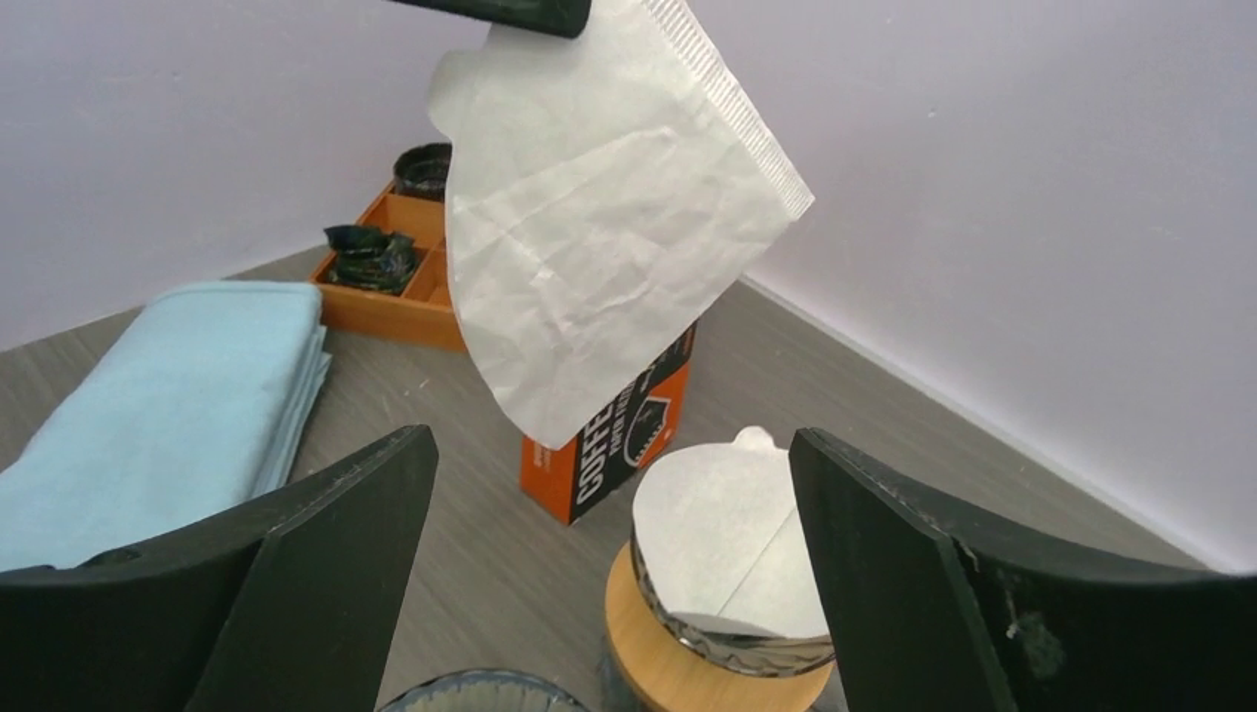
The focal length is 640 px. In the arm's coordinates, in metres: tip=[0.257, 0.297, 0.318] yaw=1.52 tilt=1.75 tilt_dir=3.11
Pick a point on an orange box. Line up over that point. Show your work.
Orange box: at (569, 475)
Spot straight below the gripper: below the picture
Error right in the picture: about -0.001 m
Error up in the picture: about 0.181 m
Picture right, in the arm's axes = (cos(yaw), sin(yaw)) = (cos(1.52), sin(1.52)) = (0.051, 0.999)
Picture up, in the arm's axes = (-sin(yaw), cos(yaw)) = (-0.999, 0.051)
Move = error right * picture right + error up * picture up = -0.001 * (0.051, 0.999) + 0.181 * (-0.999, 0.051) = (-0.181, 0.008) m
Goal = tip + move = (0.257, 0.297) + (-0.181, 0.008) = (0.076, 0.305) m
Length of the move = sqrt((-0.181)^2 + 0.008^2) = 0.181 m
Lined up before moving (within 0.02 m)? 0.181 >= 0.02, so no
